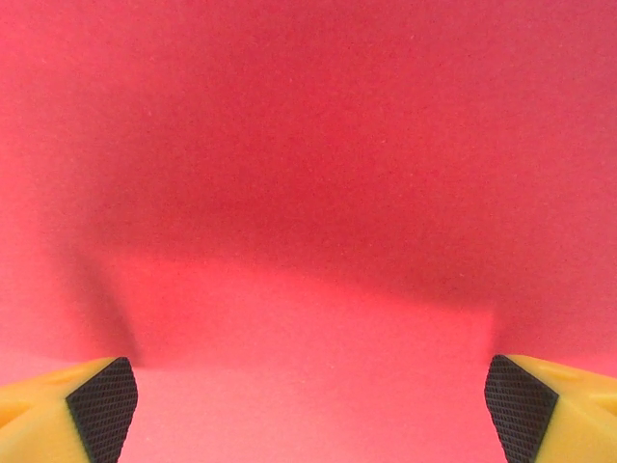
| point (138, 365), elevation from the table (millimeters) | 0 |
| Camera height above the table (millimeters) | 74 |
